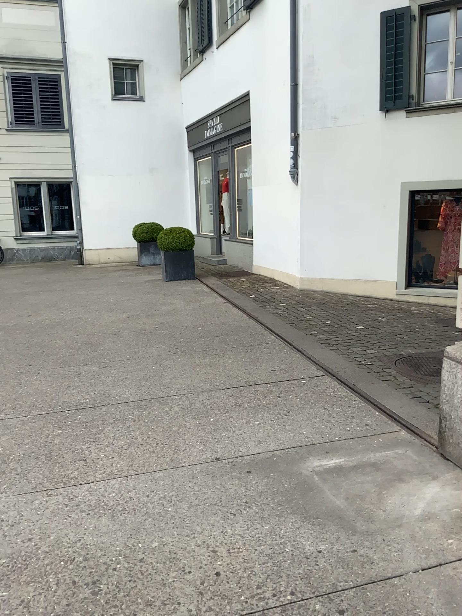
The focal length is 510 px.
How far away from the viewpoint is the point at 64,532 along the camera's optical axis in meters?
2.34

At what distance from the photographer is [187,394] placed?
3963 millimetres

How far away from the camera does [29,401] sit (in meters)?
3.96

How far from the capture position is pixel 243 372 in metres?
4.40

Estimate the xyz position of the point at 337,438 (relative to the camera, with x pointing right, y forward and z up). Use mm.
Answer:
(650, 3115, -832)

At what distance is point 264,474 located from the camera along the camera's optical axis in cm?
276

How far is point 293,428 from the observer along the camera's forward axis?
10.8 ft

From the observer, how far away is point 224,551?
2150 mm

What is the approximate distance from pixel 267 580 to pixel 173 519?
1.91 feet

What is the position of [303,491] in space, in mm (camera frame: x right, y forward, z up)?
(368, 2574, -953)

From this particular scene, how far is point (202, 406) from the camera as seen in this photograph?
12.2ft

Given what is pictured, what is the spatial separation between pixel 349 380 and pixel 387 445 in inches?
42.2

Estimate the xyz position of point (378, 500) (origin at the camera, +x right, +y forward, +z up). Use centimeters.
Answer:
(71, 245, -95)

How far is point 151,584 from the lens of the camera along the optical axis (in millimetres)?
1988

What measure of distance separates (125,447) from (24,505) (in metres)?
0.70

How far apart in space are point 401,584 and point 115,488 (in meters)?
1.46
